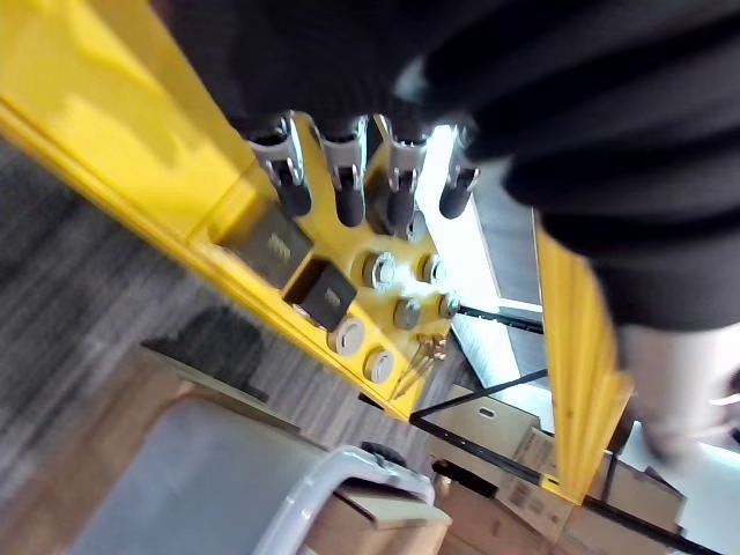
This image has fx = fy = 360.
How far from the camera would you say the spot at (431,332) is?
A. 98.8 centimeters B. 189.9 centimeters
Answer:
A. 98.8 centimeters
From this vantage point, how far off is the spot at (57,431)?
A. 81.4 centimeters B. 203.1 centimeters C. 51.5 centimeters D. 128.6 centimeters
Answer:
C. 51.5 centimeters
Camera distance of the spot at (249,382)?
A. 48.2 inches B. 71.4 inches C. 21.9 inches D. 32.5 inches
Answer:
D. 32.5 inches
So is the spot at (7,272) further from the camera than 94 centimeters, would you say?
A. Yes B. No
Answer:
B. No
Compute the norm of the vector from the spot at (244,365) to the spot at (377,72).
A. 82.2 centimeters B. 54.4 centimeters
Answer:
A. 82.2 centimeters
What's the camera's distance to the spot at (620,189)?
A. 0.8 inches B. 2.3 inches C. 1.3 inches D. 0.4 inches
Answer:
B. 2.3 inches
